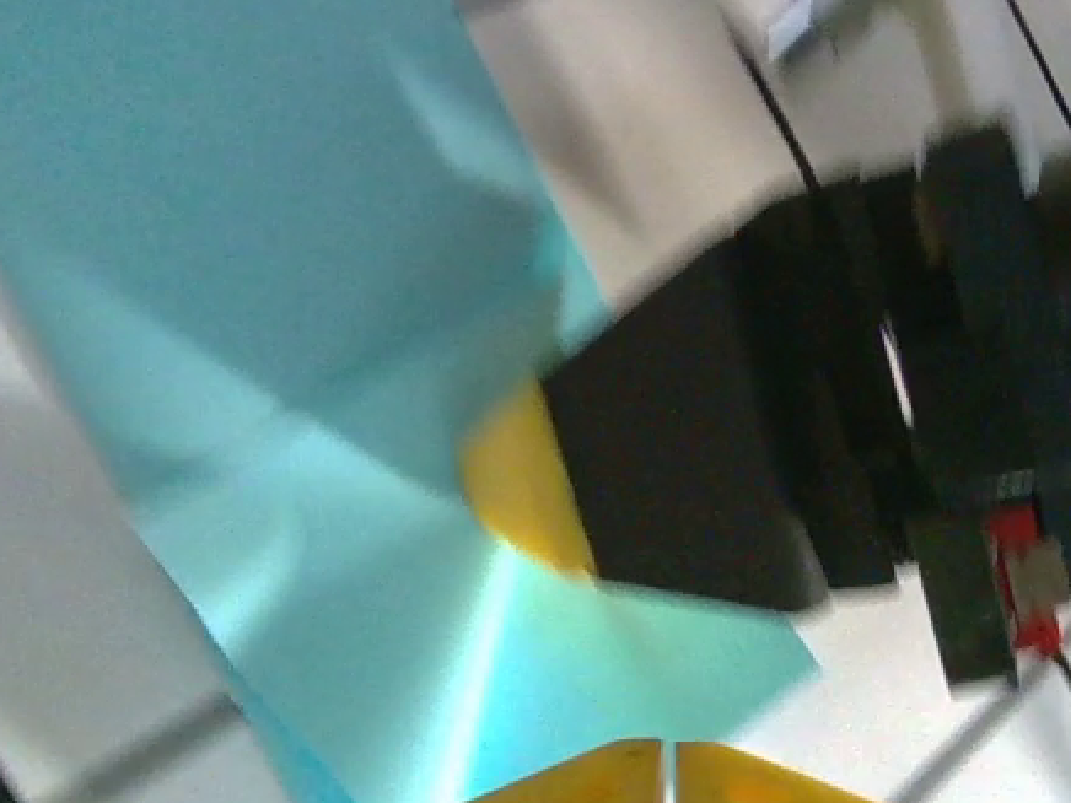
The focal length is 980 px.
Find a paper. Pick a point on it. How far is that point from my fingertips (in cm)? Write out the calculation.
Where the fingertips would meet: at (665, 786), depth ≈ 9.4 cm
Paper: at (195, 84), depth ≈ 17.5 cm
Forward = object depth - fingertip depth = 17.5 - 9.4 = 8.1 cm
Right of the fingertips ≈ -8.4 cm
Down from the fingertips ≈ -9.7 cm
Distance = √(forward² + right² + down²) = √(8.1² + (-8.4)² + (-9.7)²) = 15.2 cm
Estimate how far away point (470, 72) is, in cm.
20.0
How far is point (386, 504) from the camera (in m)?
0.18
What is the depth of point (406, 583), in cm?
17.8
